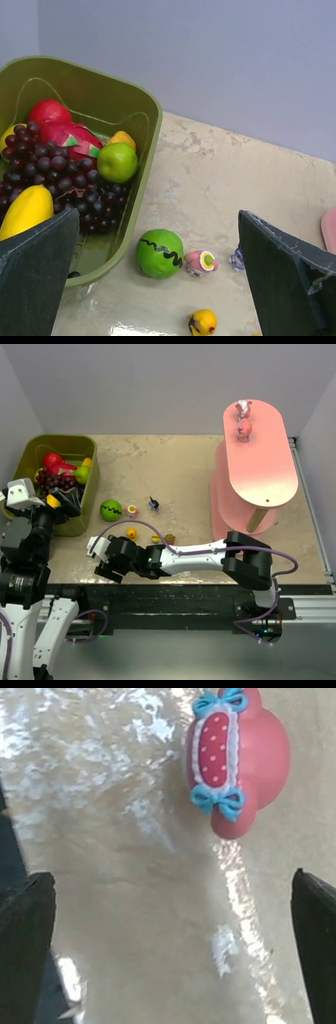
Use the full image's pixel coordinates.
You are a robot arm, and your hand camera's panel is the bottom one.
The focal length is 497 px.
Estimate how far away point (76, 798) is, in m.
0.213
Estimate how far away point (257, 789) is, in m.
0.170
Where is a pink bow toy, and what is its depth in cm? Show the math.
Pixel: (237, 757)
Edges: (194, 702), (267, 804)
Size in pixels = √((267 - 194)² + (804 - 702)²) = 125 px
Real size ≈ 4.4 cm
Depth = focal length × real size / size in pixels = 497 × 4.4 / 125 = 17.5 cm
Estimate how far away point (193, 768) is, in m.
0.173
